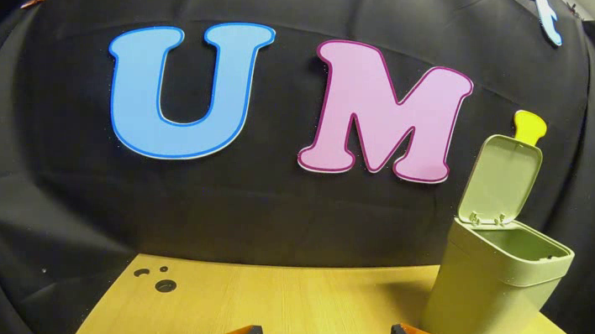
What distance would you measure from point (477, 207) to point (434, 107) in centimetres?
24.5

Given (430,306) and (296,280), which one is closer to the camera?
(430,306)

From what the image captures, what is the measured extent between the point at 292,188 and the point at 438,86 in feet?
1.279

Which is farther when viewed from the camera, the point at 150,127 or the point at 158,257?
the point at 158,257

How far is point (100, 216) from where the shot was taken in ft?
1.712

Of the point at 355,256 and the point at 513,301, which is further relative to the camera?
the point at 355,256

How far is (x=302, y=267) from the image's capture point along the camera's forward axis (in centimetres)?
66.4

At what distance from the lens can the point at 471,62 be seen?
472 mm

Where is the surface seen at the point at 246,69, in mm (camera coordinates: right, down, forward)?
(-91, -197, 441)

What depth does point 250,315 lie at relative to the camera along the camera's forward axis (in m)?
0.468

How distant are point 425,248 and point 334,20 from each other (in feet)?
2.121

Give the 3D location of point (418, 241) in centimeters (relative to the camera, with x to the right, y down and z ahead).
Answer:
(31.0, 20.8, 61.0)

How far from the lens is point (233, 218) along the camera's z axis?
0.571 m

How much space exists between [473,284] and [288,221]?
403mm

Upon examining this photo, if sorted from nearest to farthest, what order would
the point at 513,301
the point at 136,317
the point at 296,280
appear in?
the point at 513,301
the point at 136,317
the point at 296,280

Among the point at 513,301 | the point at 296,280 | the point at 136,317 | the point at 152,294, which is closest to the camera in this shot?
the point at 513,301

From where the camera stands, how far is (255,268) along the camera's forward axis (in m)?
0.648

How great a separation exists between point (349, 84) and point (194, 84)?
27.6cm

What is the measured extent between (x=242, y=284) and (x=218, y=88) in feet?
1.612

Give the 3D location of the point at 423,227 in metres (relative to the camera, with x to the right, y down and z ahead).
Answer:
(0.311, 0.164, 0.597)

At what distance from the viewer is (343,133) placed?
50.4cm

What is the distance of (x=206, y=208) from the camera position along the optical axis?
1.826 ft

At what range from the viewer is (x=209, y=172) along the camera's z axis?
20.30 inches
